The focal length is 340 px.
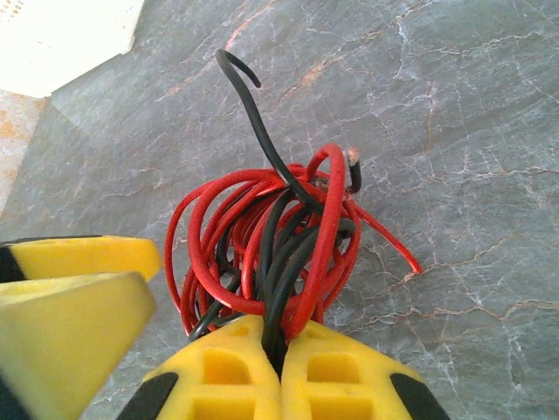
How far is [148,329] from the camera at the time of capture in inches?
9.58

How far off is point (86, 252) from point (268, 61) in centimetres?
18.8

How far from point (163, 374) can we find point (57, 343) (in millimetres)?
34

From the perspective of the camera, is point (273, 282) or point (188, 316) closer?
point (273, 282)

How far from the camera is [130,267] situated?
164 mm

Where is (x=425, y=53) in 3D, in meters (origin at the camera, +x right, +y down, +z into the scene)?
(0.078, -0.084, 0.185)

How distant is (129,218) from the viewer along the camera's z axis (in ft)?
0.998

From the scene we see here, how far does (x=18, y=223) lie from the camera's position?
46.1cm

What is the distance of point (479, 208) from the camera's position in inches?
5.76

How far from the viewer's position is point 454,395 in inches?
5.14

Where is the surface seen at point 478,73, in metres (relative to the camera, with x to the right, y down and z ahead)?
(0.095, -0.065, 0.165)

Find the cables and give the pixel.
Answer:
(263, 249)

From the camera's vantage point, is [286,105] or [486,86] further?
[286,105]

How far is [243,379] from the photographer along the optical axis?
69 millimetres

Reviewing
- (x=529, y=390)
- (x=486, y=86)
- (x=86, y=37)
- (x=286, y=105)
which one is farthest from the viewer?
(x=86, y=37)

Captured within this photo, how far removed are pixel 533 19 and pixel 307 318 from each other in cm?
17.8

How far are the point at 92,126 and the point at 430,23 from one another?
395 mm

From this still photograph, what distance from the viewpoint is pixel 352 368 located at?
0.229ft
